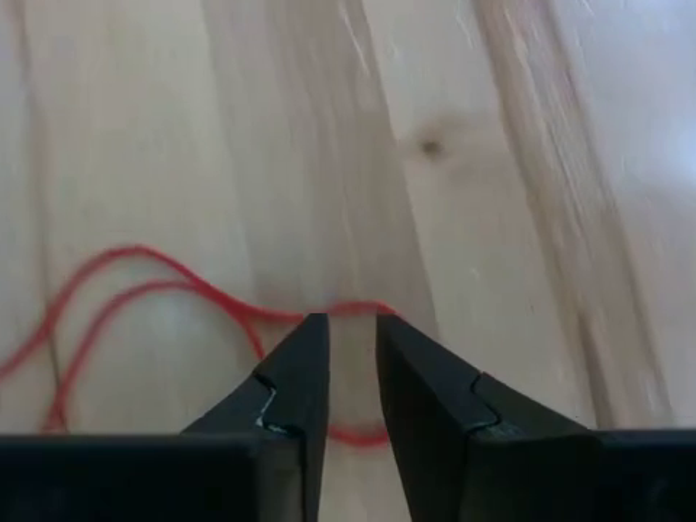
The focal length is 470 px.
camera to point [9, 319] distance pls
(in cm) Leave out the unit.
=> 10.8
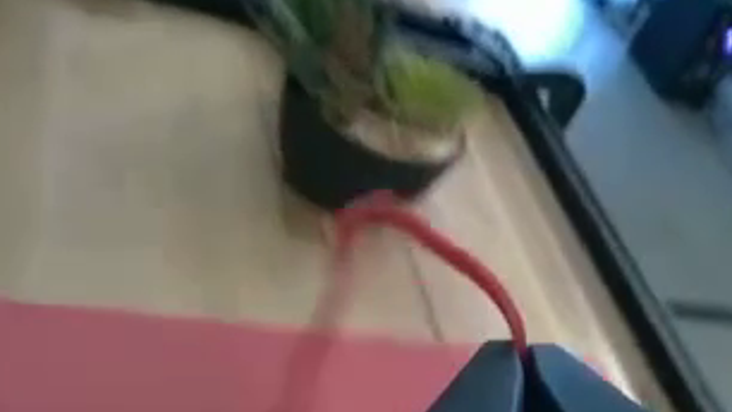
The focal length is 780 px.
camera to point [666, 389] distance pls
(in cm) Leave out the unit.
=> 41.3
